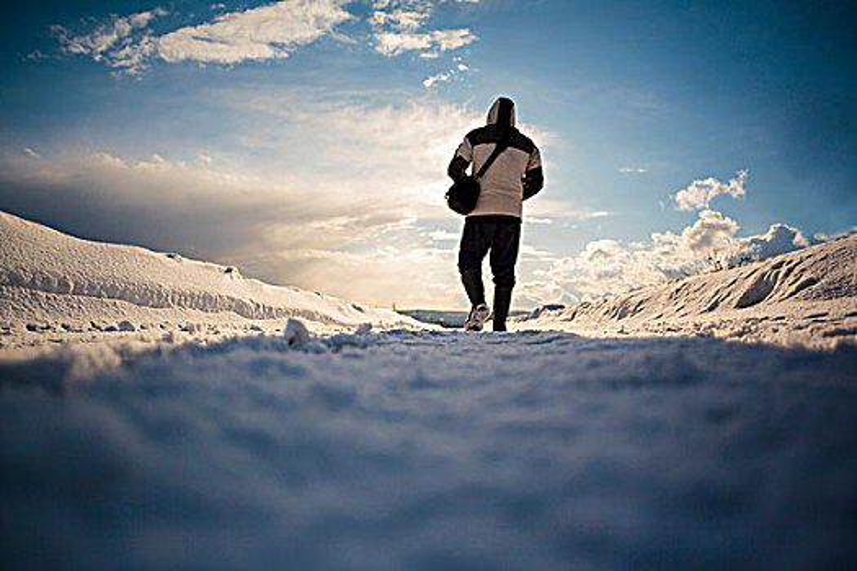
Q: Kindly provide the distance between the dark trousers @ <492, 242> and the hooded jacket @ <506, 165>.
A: 23.3 inches.
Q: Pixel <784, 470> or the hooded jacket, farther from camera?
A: The hooded jacket.
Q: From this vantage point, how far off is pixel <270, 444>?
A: 45.9 inches.
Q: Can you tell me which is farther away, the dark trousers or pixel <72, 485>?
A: The dark trousers.
